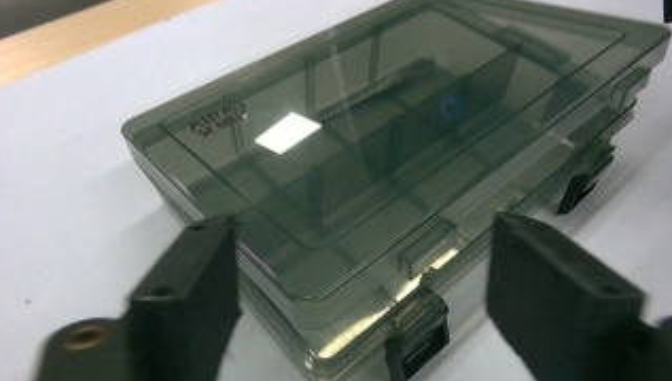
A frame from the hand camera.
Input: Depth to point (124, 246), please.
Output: Looks like 211 mm.
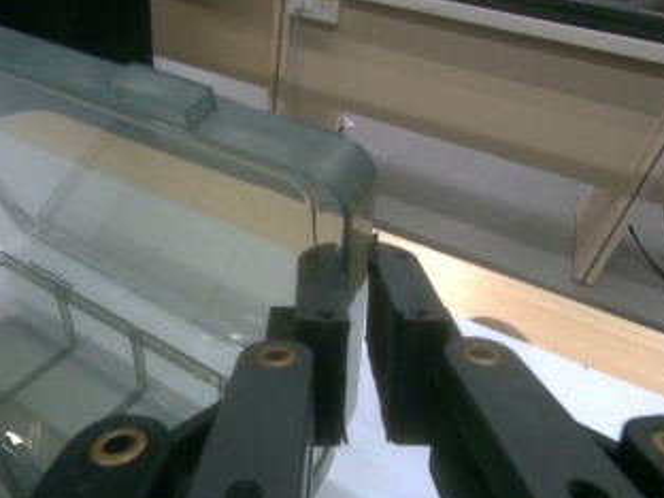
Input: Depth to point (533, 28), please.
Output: Looks like 1194 mm.
